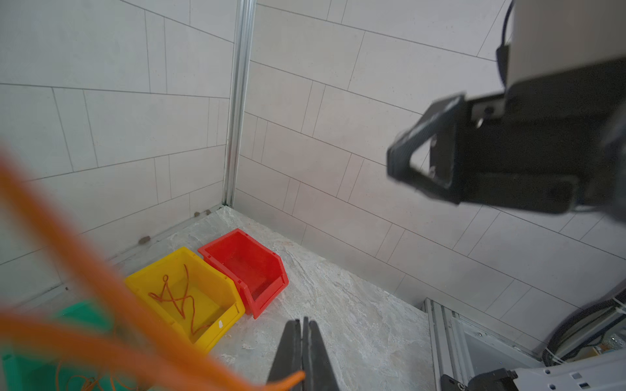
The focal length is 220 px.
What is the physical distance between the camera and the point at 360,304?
55.2cm

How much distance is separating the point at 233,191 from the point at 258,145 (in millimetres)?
193

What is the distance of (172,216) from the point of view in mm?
616

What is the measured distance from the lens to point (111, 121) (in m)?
0.408

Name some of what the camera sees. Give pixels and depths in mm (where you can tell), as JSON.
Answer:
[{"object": "reddish strand", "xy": [185, 297]}, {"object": "yellow bin", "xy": [220, 329], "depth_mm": 381}]

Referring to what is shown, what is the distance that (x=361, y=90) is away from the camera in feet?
1.728

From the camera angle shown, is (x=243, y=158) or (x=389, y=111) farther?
(x=243, y=158)

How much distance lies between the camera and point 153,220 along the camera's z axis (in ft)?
1.862

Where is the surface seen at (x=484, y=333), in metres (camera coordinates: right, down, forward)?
(0.475, 0.316, 0.575)

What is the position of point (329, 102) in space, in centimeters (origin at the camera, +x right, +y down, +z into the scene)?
(6.4, -24.9, 56.4)

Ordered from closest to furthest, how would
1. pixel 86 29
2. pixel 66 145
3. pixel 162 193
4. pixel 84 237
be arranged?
1. pixel 86 29
2. pixel 66 145
3. pixel 84 237
4. pixel 162 193

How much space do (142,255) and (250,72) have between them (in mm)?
522

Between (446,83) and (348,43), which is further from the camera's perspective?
(348,43)

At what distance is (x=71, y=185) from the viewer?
393 mm

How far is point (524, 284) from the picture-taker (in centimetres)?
52.5

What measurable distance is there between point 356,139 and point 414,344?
0.478 metres

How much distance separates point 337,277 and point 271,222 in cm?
28.8

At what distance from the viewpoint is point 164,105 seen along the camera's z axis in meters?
0.479
